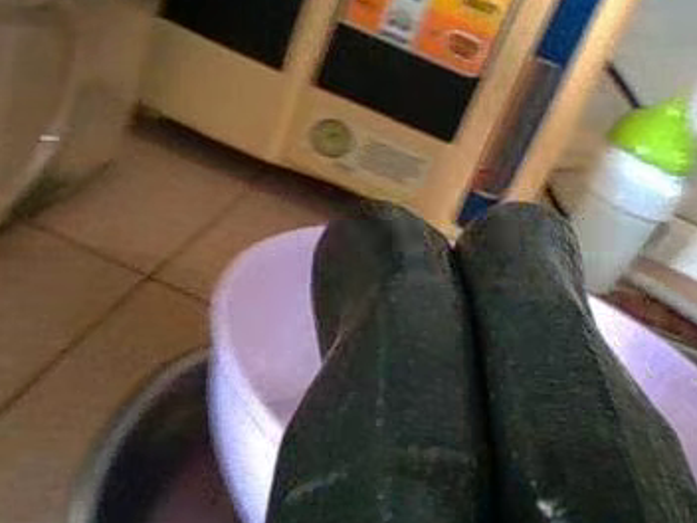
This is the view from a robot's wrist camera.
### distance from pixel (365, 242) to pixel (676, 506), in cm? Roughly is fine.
4

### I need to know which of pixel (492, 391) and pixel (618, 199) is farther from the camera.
pixel (618, 199)

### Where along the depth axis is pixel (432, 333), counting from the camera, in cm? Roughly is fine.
7

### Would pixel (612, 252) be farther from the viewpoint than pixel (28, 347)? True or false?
true

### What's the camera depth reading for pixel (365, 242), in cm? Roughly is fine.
9

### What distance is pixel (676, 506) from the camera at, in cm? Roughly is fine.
6

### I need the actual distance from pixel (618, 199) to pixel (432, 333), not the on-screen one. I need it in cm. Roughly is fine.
37

